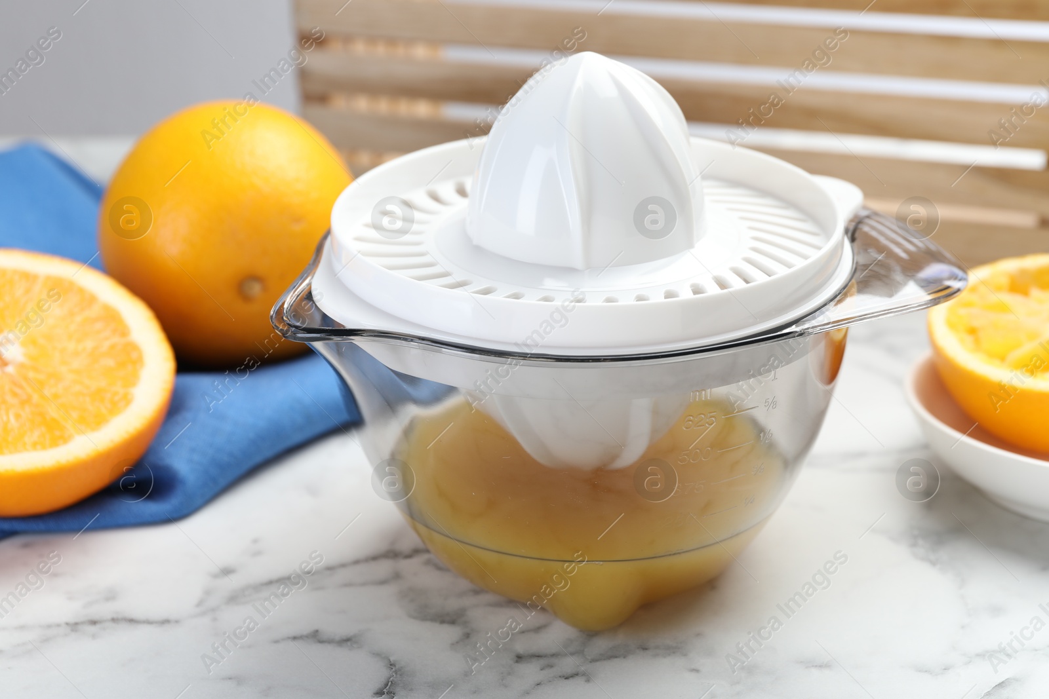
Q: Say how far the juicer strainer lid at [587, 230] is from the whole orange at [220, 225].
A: approx. 5.8 inches
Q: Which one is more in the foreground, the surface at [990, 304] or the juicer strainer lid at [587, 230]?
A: the juicer strainer lid at [587, 230]
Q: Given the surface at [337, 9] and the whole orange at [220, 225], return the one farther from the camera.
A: the surface at [337, 9]
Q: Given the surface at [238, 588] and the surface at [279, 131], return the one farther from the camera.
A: the surface at [279, 131]
